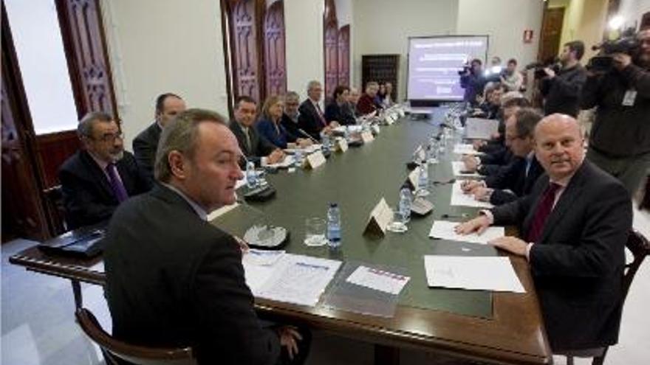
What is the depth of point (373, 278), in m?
1.274
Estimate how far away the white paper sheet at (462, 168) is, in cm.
274.9
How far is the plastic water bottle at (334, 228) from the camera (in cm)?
156.5
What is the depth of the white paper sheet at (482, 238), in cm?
163.7
